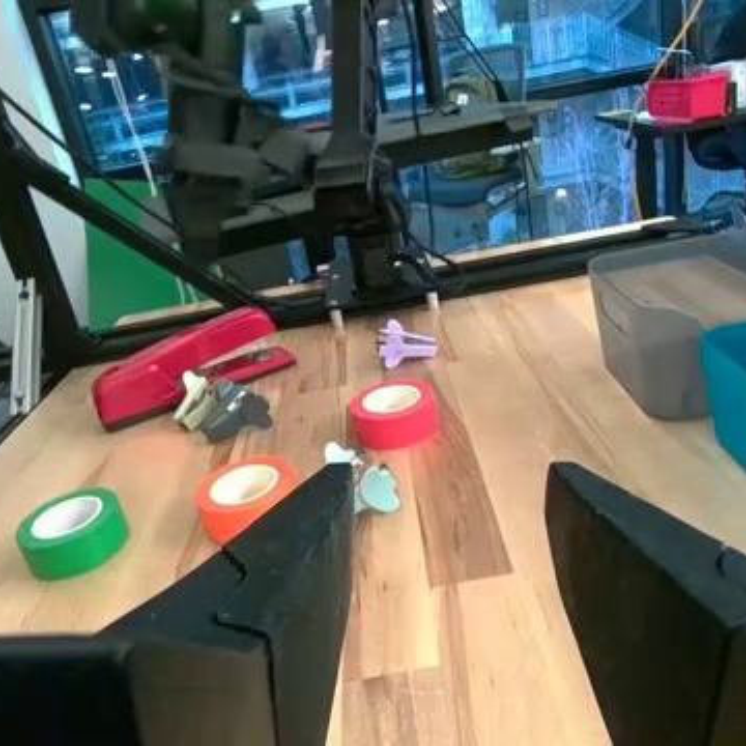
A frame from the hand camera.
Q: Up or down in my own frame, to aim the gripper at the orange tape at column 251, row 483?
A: Down.
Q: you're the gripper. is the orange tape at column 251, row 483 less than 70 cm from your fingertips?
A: Yes.
